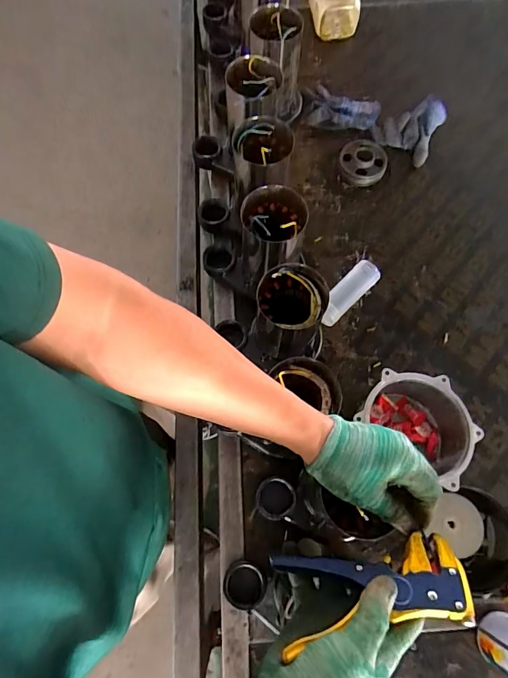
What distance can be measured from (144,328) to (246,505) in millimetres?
358

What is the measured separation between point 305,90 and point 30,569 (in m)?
0.86

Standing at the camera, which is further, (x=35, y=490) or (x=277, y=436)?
(x=277, y=436)

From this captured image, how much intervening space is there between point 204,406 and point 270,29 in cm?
68.6

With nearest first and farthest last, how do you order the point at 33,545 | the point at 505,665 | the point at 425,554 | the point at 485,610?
the point at 33,545
the point at 425,554
the point at 505,665
the point at 485,610

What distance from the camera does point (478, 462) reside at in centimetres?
59.8

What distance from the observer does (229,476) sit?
604 mm

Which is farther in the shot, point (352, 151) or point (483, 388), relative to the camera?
point (352, 151)

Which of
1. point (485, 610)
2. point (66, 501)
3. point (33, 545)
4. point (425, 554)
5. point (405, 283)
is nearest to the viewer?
point (33, 545)

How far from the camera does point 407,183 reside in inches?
30.85

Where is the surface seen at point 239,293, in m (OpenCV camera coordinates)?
(-0.025, -0.077, 0.679)

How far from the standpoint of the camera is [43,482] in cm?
29.0

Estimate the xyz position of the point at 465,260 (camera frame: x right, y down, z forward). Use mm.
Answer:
(380, -140, 719)

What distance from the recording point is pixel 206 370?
355 millimetres

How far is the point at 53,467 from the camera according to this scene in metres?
0.30

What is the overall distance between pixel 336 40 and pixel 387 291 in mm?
626

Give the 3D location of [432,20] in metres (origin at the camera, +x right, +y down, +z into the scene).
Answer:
(0.405, -0.722, 0.909)

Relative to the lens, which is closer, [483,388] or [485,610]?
[485,610]

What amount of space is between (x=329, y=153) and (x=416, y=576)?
2.352 feet

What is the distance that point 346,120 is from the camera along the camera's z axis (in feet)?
2.70

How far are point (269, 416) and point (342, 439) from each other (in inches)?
2.92

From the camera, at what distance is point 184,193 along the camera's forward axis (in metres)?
0.87

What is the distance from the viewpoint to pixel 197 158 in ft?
2.40
